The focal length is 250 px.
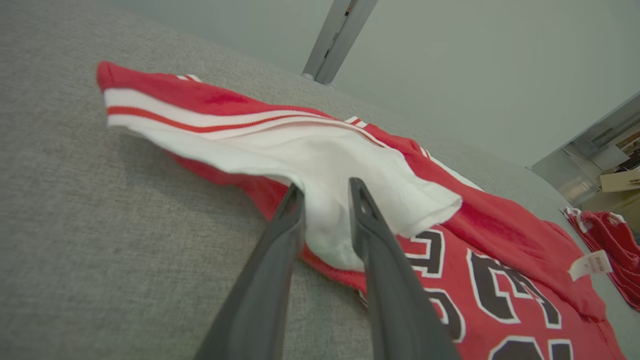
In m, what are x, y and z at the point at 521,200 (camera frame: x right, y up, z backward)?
(0.263, -0.040, -0.315)

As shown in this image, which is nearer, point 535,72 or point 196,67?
point 196,67

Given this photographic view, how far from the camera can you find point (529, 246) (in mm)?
183

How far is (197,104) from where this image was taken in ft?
0.395

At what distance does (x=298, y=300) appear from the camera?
0.360 feet

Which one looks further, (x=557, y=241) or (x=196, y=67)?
(x=557, y=241)

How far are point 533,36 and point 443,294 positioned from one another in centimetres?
74.4

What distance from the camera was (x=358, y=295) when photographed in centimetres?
12.4

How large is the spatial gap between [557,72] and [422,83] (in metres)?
0.405

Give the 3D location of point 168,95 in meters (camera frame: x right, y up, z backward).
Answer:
(-0.072, 0.035, -0.112)

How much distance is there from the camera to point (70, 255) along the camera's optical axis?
83 mm

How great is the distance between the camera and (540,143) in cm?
87.9

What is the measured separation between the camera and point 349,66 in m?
0.567

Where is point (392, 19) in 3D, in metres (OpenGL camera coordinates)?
(0.147, 0.315, -0.504)

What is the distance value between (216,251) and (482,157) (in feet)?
1.316

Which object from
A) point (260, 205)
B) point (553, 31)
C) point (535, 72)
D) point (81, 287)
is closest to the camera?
point (81, 287)

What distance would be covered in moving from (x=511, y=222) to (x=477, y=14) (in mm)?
539

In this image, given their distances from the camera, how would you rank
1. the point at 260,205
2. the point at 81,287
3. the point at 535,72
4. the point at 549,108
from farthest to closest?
the point at 549,108
the point at 535,72
the point at 260,205
the point at 81,287

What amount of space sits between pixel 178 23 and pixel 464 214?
547mm

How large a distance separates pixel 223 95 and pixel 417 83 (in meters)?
0.606

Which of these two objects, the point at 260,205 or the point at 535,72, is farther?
the point at 535,72

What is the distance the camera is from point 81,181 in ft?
0.326

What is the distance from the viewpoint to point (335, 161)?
0.118 meters
